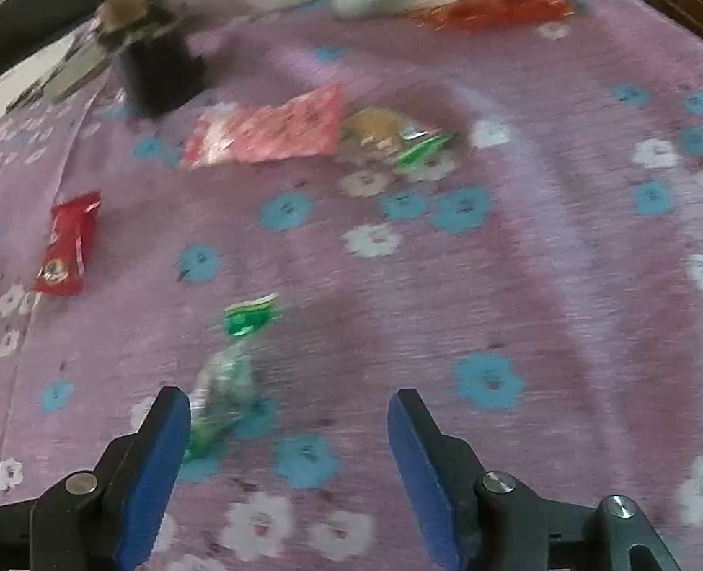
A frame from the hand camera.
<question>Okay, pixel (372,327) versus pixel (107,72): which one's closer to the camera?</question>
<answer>pixel (372,327)</answer>
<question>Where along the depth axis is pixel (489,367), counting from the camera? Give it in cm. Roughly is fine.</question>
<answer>14</answer>
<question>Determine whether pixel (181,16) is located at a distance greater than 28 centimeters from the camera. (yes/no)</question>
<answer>Yes</answer>
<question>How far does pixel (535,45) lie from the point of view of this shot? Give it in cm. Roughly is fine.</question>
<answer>23</answer>
